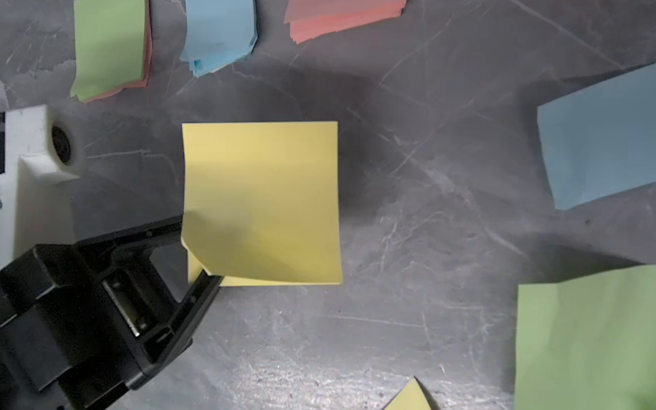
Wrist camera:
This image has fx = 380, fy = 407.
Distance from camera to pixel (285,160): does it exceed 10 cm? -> Yes.
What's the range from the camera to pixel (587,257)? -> Approx. 20.6 cm.
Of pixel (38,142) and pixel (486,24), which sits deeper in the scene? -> Pixel (486,24).
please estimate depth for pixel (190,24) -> Approx. 26.4 cm.
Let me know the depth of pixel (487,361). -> Approx. 21.8 cm.
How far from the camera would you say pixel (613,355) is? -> Approx. 20.0 cm.
